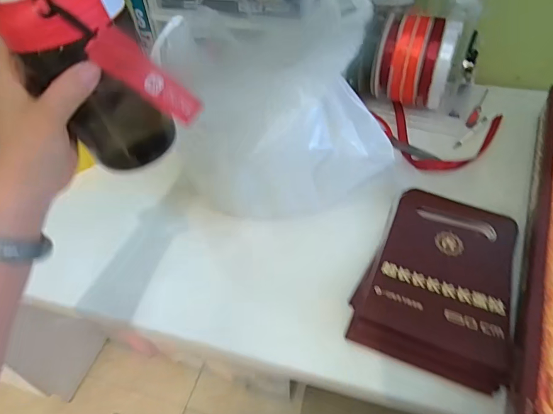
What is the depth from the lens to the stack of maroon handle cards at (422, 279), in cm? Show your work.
Edges: (352, 295), (511, 358)
Real size parallel to the image plane ≈ 19.5 cm
Size in pixels = √((511 - 352)² + (358 - 295)²) = 171 px
Focal length ≈ 400 px
Distance = focal length · real size / size in pixels = 400 · 19.5 / 171 = 45.6 cm
